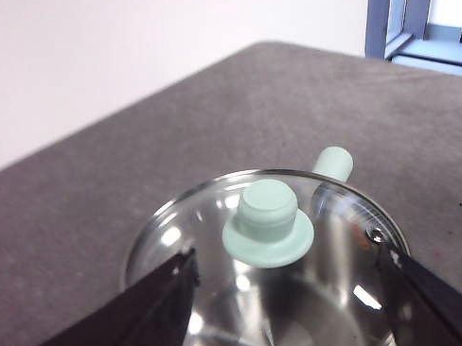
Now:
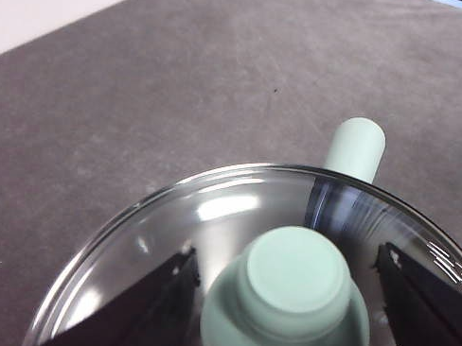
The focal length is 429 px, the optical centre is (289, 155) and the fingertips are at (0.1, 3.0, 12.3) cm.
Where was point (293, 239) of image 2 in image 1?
[267, 184]
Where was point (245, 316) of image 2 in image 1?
[242, 218]
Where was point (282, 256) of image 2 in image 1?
[261, 190]
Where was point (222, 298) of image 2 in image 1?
[233, 222]
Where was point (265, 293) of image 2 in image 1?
[251, 203]
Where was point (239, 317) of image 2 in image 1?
[240, 224]
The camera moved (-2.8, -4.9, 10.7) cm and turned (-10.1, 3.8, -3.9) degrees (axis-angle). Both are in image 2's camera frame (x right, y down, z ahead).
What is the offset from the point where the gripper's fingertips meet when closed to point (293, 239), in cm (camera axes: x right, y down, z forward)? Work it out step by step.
Match in image 1: (267, 184)
Lens distortion: small
Corrected for the turn = (267, 184) rotated by (10.1, -3.8, 3.9) degrees = (239, 106)
Disparity in y = 106 − 239 = -133 px
Pixels from centre = 106 − 155 = -49 px
Depth = (focal length × move down − pixels from centre × move ahead) / disparity = (429 × (-4.9) − (-49) × 10.7) / (-133) = (-2102.1 − (-524.3)) / (-133) = -1577.8 / (-133) = 11.9 cm
Right of the camera = (x − centre x) × depth / focal length = (293 − 289) × 11.9 / 429 = 0.1 cm
Down from the camera = (y − centre y) × depth / focal length = (239 − 155) × 11.9 / 429 = 2.3 cm
Offset = (right, down, depth) − fingertips = (0.1, 2.3, 11.9) − (0.1, 3.0, 12.3) = (0.0, -0.7, -0.4) cm
Would the fingertips close on that exact spot? yes
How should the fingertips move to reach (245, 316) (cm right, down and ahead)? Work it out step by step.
Match in image 1: (242, 218)
Lens distortion: small
Corrected for the turn = (242, 218) rotated by (10.1, -3.8, 3.9) degrees = (212, 138)
Disparity in y = 138 − 316 = -178 px
Pixels from centre = 138 − 155 = -17 px
Depth = (focal length × move down − pixels from centre × move ahead) / disparity = (429 × (-4.9) − (-17) × 10.7) / (-178) = (-2102.1 − (-181.9)) / (-178) = -1920.2 / (-178) = 10.8 cm
Right of the camera = (x − centre x) × depth / focal length = (245 − 289) × 10.8 / 429 = -1.1 cm
Down from the camera = (y − centre y) × depth / focal length = (316 − 155) × 10.8 / 429 = 4.1 cm
Offset = (right, down, depth) − fingertips = (-1.1, 4.1, 10.8) − (0.1, 3.0, 12.3) = (-1.2, 1.1, -1.5) cm
Would the fingertips close on that exact spot? yes
